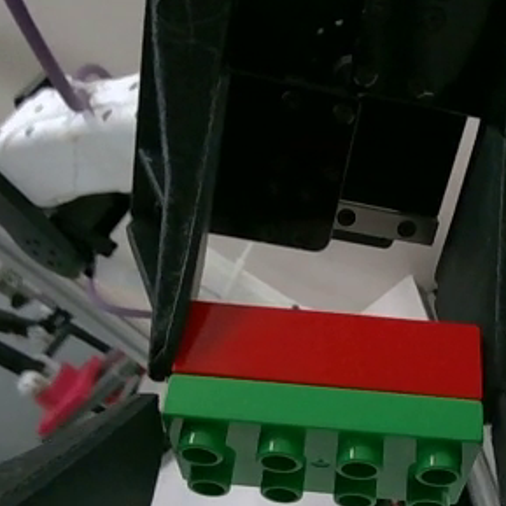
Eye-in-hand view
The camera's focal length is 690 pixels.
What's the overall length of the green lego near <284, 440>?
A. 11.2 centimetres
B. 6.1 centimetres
B
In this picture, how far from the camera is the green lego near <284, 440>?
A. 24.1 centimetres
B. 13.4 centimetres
B
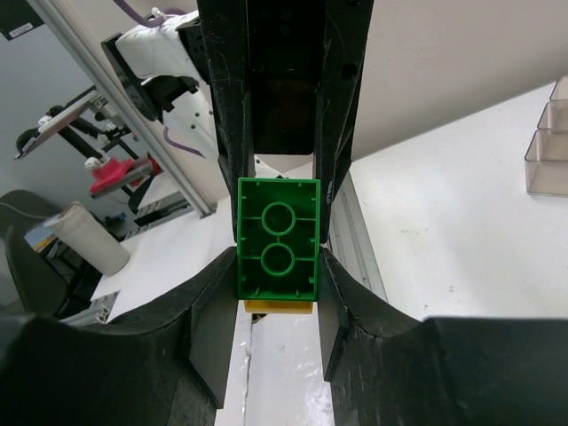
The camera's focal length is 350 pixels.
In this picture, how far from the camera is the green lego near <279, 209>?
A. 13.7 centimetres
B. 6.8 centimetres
A
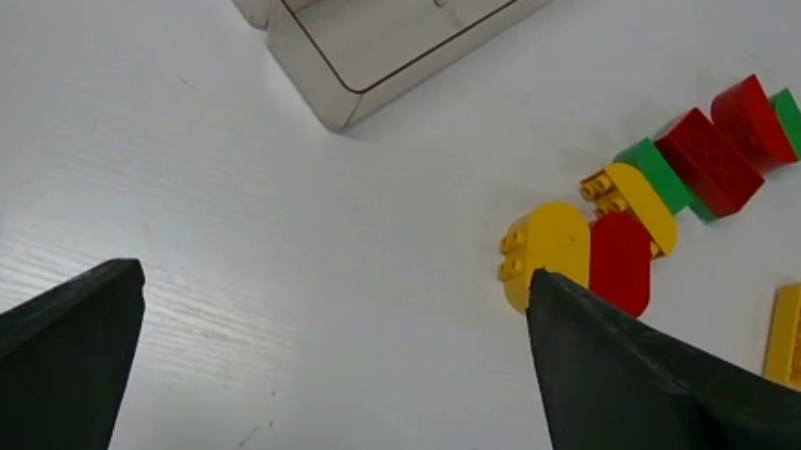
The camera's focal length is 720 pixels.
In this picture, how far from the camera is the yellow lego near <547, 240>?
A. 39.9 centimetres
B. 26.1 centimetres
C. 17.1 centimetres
A
